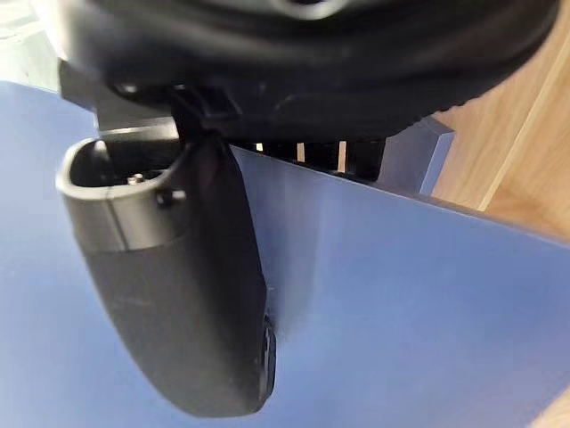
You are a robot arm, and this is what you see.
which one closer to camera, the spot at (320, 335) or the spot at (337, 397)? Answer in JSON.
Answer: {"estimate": "spot at (320, 335)"}
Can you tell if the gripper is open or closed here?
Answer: Can't tell from this view
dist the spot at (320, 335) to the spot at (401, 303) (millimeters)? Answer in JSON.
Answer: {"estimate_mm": 38}
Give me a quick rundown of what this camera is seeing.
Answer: Black plastic hardware fills the top and left of the frame, including a rounded body and a tapered piece with an open, hollow top. Behind it is a smooth blue panel with a straight edge, and a black slotted part sits near that edge. Light wood-grain surface shows at the right.
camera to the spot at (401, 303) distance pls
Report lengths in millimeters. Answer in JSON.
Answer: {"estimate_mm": 106}
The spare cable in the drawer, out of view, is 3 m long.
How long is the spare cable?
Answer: 3 m
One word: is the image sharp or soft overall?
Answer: Soft
